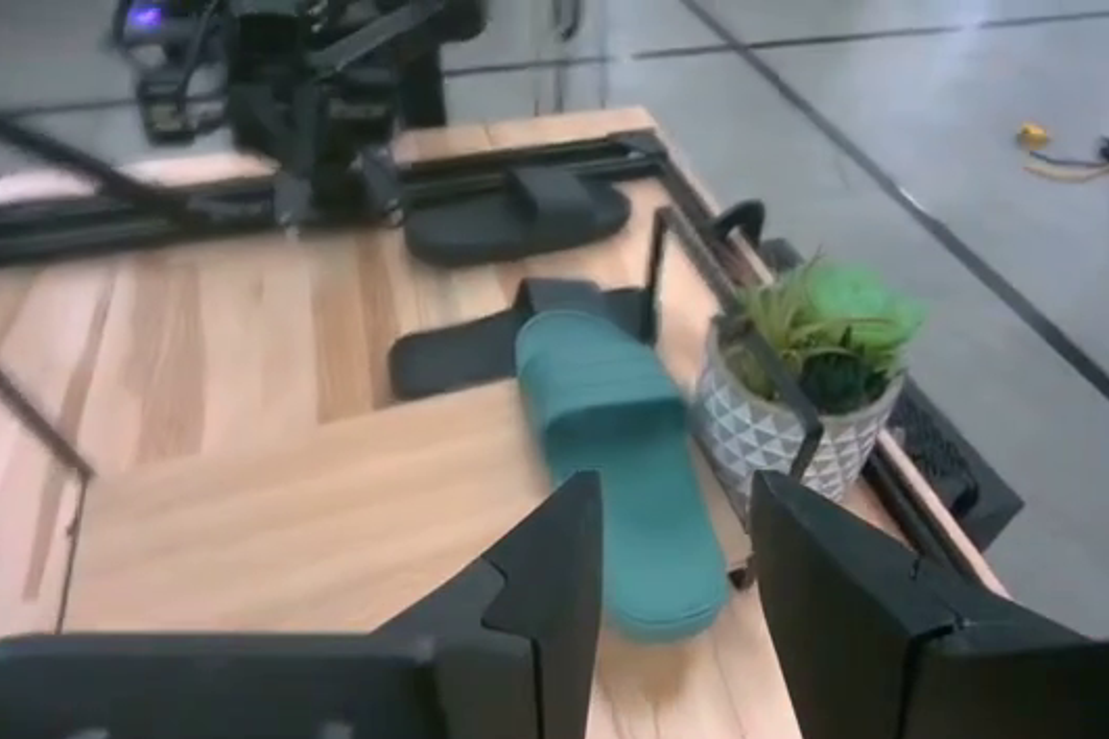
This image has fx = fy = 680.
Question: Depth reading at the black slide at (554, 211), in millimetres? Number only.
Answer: 678

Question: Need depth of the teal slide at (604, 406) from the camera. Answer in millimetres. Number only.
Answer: 431

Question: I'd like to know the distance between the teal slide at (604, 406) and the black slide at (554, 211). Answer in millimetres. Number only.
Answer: 313

